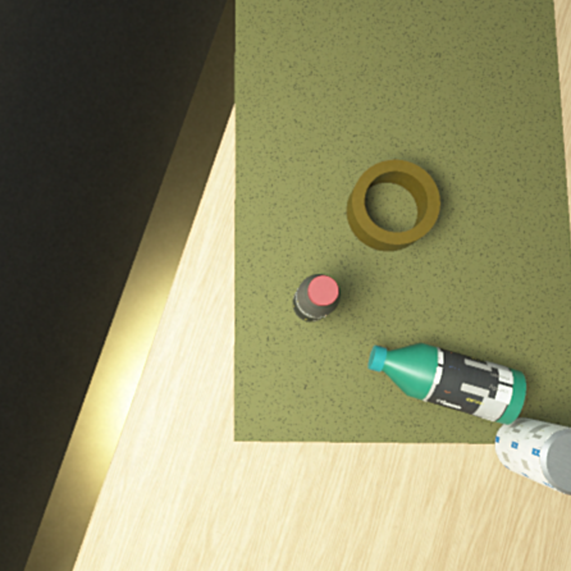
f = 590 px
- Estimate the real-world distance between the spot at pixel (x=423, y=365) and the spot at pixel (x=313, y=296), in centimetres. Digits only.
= 16.7
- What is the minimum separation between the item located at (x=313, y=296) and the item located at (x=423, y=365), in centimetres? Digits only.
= 6.6
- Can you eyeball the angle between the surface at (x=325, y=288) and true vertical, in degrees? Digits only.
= 90
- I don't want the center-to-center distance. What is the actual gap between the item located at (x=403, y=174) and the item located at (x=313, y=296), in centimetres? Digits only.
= 7.9
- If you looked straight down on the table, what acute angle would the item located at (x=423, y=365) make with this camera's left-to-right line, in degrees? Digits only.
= 16
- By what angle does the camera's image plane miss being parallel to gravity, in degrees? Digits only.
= 82
